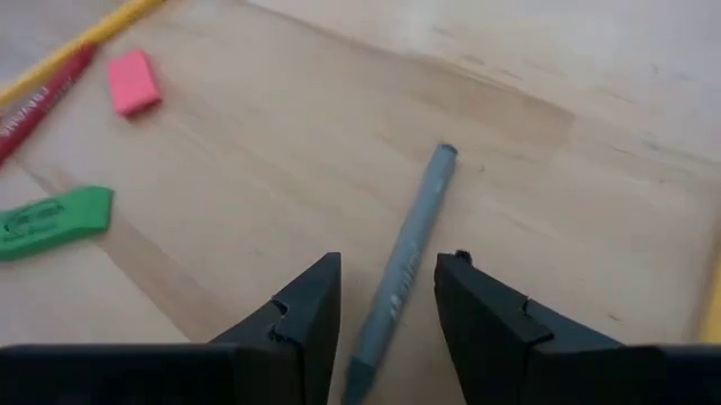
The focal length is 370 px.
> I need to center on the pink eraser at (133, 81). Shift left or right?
left
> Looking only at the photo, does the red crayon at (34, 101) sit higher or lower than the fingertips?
Higher
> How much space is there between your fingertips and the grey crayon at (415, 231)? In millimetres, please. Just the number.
14
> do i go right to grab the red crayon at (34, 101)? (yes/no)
No
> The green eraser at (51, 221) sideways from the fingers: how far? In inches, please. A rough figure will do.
5 left
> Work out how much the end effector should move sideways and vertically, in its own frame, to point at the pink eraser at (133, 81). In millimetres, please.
117 left; 50 up
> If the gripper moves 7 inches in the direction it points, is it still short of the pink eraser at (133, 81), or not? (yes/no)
No
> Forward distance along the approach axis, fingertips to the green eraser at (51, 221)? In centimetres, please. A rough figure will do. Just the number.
3
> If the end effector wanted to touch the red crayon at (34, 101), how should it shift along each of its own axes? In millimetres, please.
176 left; 40 up; 95 forward
